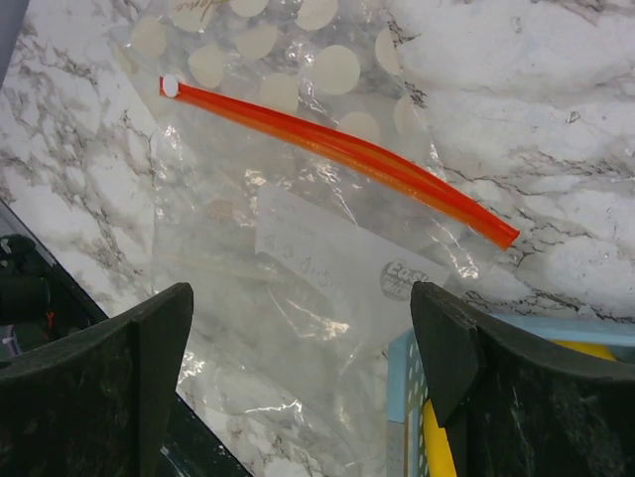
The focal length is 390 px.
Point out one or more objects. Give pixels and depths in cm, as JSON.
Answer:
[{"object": "orange zipper", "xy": [336, 149], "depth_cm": 22.5}]

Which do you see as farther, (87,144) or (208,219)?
(87,144)

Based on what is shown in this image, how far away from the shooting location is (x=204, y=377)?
0.41m

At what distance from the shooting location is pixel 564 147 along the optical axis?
27.0 cm

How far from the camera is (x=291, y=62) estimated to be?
0.24 m

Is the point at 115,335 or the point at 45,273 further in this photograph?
the point at 45,273

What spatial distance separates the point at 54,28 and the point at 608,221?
2.109ft

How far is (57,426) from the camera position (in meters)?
0.07

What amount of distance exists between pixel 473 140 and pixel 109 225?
16.05 inches

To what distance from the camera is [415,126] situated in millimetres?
312

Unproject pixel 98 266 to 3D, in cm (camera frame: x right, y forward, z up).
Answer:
(-26.9, 47.2, -3.2)

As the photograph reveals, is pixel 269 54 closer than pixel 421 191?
No

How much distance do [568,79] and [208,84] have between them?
249mm

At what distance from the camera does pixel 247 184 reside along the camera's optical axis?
33.3 cm

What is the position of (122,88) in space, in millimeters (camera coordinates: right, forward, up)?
(-228, 449, 175)

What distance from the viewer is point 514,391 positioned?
0.07 metres

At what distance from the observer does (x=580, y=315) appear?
0.880 ft

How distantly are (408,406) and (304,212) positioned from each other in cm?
15.6
